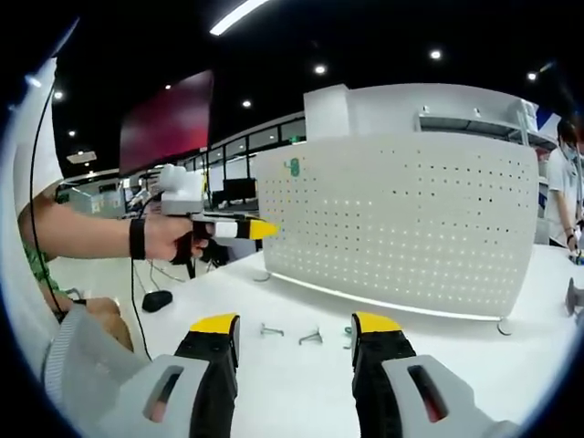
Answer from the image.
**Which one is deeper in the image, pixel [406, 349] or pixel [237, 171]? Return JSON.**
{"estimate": "pixel [237, 171]"}

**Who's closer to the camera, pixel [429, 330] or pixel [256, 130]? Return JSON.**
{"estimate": "pixel [429, 330]"}

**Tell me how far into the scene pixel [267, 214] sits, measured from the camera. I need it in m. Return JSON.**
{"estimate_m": 0.55}

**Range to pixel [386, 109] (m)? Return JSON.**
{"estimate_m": 2.21}

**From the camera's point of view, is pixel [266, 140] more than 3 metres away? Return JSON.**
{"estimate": true}

